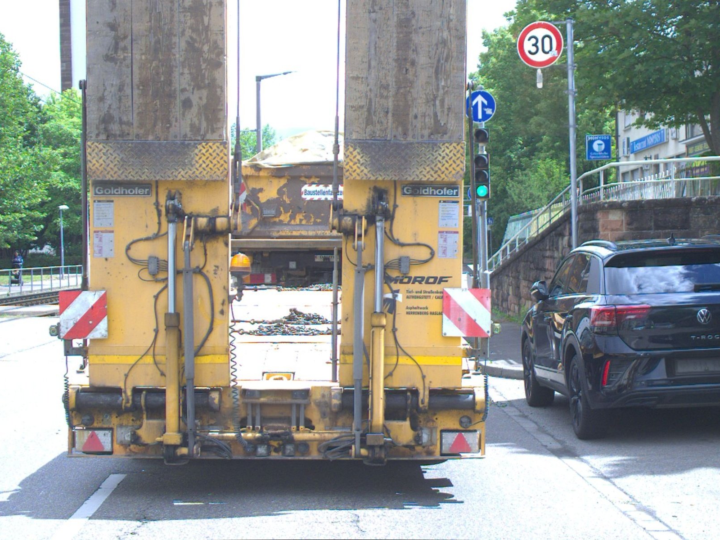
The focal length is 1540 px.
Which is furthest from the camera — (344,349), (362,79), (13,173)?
(13,173)

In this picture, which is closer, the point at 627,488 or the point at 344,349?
the point at 627,488

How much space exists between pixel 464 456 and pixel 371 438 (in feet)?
2.25

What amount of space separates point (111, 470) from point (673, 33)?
59.2 feet

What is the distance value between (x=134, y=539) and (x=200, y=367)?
43.3 inches

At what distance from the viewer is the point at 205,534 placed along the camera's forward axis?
27.8ft

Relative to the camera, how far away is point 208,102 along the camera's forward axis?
8850 mm

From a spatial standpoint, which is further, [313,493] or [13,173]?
[13,173]

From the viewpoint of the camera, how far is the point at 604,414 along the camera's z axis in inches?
470

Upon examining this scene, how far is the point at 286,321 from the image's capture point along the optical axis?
13.7 metres

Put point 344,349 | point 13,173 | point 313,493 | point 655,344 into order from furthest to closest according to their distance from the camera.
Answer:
point 13,173 > point 655,344 > point 344,349 > point 313,493

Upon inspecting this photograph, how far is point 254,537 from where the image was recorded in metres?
8.17

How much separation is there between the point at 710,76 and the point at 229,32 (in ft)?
51.8

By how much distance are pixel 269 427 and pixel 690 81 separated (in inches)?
546

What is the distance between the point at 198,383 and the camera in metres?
8.87

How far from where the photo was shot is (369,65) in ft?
29.2

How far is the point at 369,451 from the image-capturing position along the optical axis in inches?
352

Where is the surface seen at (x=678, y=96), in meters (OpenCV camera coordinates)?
(4.71, -2.55, 22.86)

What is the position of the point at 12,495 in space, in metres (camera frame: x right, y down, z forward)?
(-2.15, 1.38, 9.51)

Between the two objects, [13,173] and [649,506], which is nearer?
[649,506]

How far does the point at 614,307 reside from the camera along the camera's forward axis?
11634 mm

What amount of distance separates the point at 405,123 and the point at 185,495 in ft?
8.93

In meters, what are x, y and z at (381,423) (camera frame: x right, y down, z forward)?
(0.13, 0.88, 8.90)
